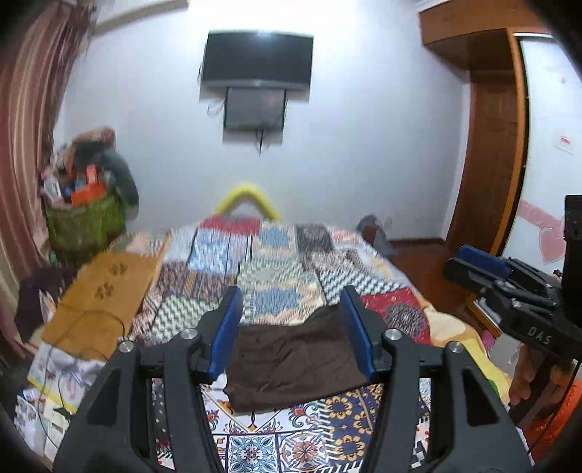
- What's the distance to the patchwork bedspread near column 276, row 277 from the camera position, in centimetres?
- 66.2 centimetres
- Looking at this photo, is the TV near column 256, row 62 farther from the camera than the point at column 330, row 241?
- yes
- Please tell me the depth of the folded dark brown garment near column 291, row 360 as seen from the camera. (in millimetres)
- 336 millimetres
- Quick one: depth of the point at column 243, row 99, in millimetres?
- 1231 millimetres
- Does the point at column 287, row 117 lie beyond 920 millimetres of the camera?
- yes
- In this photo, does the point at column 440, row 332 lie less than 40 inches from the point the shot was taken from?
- yes
